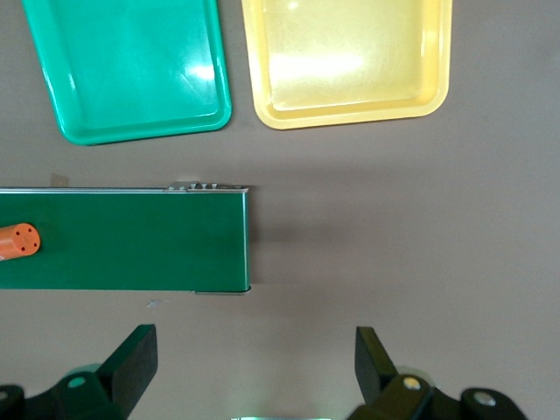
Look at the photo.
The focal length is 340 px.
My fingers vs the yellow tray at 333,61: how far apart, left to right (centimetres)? right: 8.6 cm
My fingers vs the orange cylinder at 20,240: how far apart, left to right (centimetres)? left: 33.5 cm
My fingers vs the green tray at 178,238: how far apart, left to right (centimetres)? left: 13.4 cm
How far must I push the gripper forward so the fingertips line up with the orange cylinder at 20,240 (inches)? 11.3 in
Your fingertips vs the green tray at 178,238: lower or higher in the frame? lower
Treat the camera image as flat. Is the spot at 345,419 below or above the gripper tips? below
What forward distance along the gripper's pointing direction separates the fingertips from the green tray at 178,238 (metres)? 0.318 m
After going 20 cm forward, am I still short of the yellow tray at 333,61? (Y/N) Y
